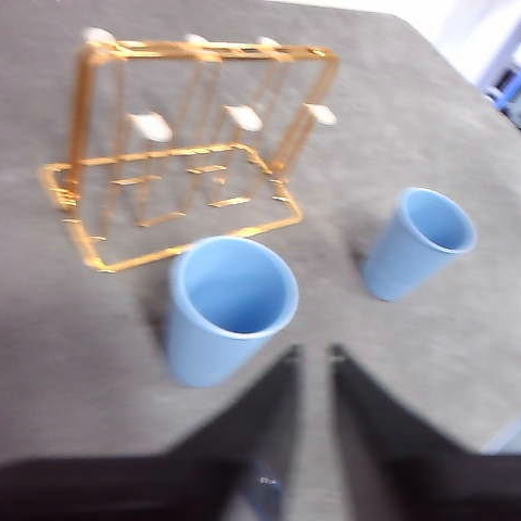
Prompt: In image terms, is the pale blue cup at [233, 290] left of the end effector?
Response: yes

Prompt: How far forward must the end effector still travel before its fingertips draw even with the pale blue cup at [233, 290] (inches)?
Response: 9.4 in

